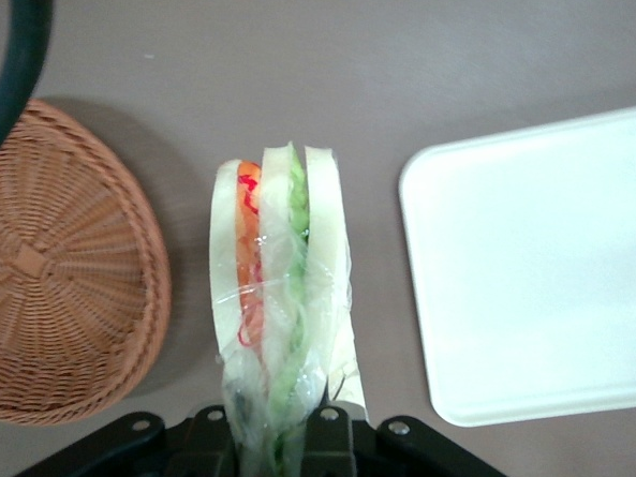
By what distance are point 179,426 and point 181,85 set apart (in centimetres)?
31.0

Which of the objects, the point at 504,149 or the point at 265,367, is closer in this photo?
the point at 265,367

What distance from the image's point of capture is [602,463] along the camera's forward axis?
40.3 cm

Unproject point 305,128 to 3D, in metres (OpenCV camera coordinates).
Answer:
(-0.011, -0.094, 0.357)

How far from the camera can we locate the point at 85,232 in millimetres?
373

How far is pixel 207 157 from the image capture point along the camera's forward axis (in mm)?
368

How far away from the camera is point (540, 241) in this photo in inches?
14.18

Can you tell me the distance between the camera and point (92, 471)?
93 millimetres

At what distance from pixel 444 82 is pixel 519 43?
0.064m

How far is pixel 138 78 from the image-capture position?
35.8 centimetres

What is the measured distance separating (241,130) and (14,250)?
237mm

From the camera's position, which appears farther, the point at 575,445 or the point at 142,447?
the point at 575,445

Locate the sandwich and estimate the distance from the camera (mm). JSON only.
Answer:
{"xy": [280, 296], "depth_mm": 129}

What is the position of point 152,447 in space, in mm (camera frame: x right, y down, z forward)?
(-42, 54, 105)

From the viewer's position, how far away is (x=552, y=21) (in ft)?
1.069

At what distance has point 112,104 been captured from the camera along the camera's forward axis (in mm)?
364

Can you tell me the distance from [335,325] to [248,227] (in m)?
0.045

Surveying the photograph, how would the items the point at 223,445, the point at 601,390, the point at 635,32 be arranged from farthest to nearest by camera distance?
the point at 601,390 → the point at 635,32 → the point at 223,445
